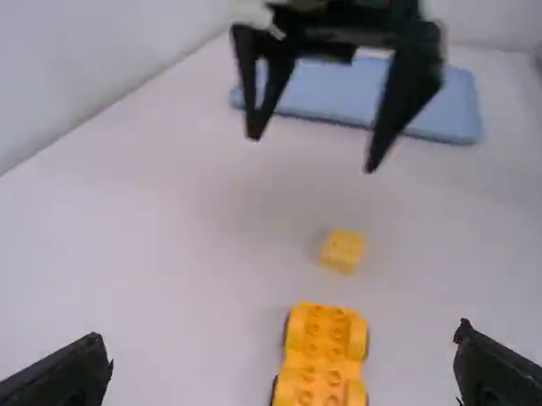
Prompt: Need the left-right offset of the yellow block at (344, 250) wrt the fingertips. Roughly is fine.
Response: 6 centimetres to the right

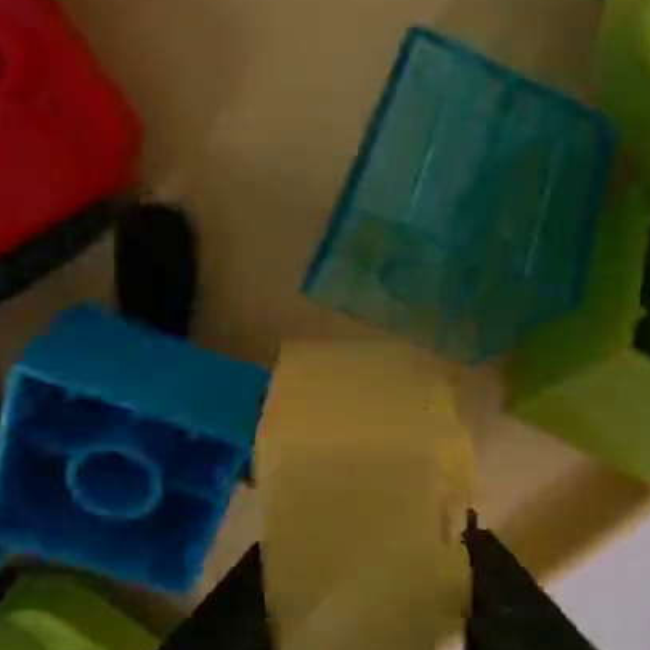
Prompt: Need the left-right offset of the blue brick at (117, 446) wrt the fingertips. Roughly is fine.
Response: 4 centimetres to the left

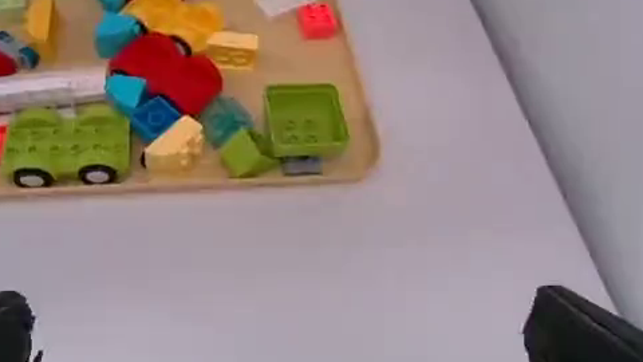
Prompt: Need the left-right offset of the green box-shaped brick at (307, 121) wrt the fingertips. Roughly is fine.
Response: 2 centimetres to the right

